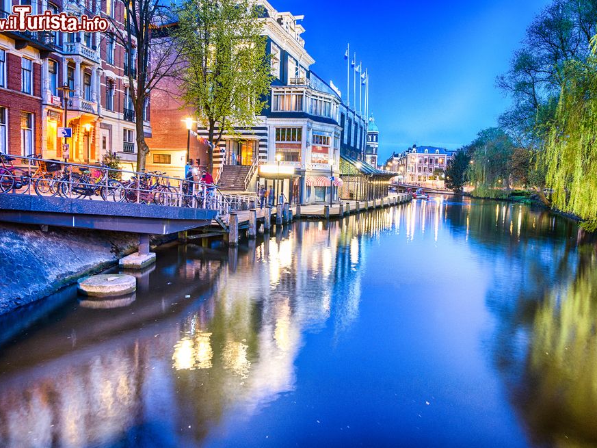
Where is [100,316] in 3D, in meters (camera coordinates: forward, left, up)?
(13.42, 5.53, -2.58)

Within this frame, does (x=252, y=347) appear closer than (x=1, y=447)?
No

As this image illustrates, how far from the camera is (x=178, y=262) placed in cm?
2118

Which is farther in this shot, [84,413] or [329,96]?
[329,96]

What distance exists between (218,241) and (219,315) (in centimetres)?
1419

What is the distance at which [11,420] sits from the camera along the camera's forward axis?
8.01 metres

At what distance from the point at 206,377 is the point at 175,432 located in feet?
6.64

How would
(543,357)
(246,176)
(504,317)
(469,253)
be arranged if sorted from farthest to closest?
1. (246,176)
2. (469,253)
3. (504,317)
4. (543,357)

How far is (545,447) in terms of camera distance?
7.64 meters

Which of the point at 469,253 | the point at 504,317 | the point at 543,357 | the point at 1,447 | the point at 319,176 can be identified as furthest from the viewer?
the point at 319,176

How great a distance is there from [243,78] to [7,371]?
25687 millimetres

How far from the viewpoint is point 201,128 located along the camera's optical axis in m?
51.1

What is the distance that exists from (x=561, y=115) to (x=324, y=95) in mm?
32611

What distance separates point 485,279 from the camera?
20.4 meters

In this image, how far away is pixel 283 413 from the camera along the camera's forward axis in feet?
27.7

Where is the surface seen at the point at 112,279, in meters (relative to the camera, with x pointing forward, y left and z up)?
(15.86, 6.14, -1.83)

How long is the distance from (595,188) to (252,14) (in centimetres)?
2337

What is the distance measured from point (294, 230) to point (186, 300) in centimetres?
1940

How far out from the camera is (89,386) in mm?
9270

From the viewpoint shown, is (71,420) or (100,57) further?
(100,57)

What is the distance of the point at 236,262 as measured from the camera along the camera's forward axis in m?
21.9

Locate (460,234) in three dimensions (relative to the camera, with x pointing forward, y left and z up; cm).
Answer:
(3652, -1254, -85)

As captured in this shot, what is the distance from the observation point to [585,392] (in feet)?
31.1
